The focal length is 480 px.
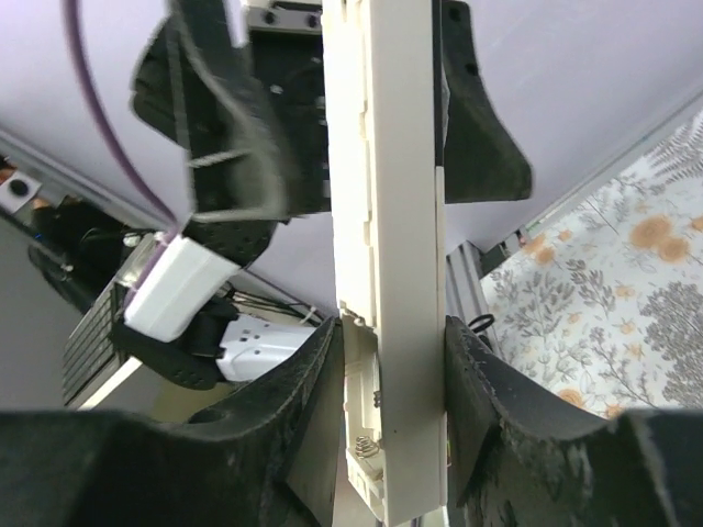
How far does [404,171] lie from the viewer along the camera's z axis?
0.414 feet

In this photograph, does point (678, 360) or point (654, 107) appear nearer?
point (678, 360)

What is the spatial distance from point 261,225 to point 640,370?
379mm

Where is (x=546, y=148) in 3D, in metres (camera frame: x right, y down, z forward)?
(0.290, -0.171, 0.681)

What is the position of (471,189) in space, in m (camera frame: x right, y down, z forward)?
(0.053, -0.032, 0.205)

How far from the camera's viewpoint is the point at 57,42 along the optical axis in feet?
2.053

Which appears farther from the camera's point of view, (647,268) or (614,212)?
(614,212)

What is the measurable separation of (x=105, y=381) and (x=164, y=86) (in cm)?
65.6

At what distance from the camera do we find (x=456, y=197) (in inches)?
8.57

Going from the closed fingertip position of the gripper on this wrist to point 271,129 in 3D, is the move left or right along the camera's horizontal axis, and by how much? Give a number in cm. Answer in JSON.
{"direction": "left", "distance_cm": 3.9}

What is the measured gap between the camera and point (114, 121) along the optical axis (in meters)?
0.688

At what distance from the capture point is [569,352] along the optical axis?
0.513 meters

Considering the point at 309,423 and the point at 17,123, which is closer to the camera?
the point at 309,423

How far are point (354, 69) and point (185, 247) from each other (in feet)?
0.976

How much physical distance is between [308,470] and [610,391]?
1.513ft

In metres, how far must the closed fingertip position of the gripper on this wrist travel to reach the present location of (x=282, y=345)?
0.369

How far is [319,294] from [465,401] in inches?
30.88

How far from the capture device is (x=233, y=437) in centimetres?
5.3

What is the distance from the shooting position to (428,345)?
13.5cm

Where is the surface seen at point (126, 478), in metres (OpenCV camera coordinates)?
(-0.017, 0.017, 0.038)

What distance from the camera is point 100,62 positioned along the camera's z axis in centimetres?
63.8

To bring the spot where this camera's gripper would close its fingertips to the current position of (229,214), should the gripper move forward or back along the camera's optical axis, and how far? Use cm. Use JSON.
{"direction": "forward", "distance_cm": 3.6}

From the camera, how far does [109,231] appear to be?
0.823 metres

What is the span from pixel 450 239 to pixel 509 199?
2.055 ft

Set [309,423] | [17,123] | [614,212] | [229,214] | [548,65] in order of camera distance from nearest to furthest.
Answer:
[309,423] → [229,214] → [614,212] → [548,65] → [17,123]

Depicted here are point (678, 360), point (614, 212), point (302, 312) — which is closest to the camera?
point (678, 360)

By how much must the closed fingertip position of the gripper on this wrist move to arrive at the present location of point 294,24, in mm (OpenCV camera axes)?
(-40, -131, 75)
